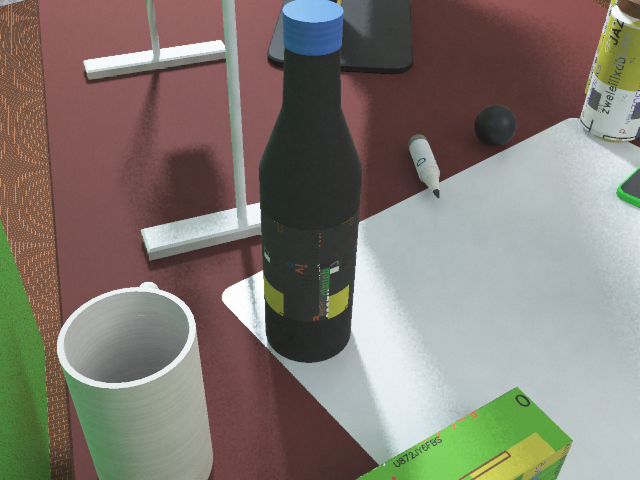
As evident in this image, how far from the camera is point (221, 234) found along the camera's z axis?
557mm

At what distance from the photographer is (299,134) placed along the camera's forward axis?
37.2 centimetres

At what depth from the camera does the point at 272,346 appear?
48.0 cm

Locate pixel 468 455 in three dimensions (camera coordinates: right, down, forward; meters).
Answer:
(0.079, 0.115, 0.374)

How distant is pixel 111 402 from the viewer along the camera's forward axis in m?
0.32

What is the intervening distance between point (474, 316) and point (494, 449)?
0.472ft

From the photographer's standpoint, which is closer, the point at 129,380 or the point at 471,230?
the point at 129,380

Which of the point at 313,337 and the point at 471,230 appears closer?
the point at 313,337

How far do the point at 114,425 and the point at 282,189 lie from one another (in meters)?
0.15

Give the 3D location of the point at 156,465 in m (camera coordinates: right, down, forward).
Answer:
(-0.084, 0.115, 0.359)

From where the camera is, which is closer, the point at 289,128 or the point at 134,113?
the point at 289,128

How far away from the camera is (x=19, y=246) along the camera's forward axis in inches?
68.15

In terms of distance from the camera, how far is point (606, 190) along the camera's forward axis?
0.63 m

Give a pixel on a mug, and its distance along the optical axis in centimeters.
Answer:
(147, 409), 33.0 centimeters

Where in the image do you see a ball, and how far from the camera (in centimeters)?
(495, 125), 65.8 centimeters

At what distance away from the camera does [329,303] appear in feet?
1.44

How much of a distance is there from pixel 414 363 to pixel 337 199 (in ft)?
0.48

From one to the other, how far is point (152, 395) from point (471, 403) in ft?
0.71

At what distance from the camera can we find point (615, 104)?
0.67m
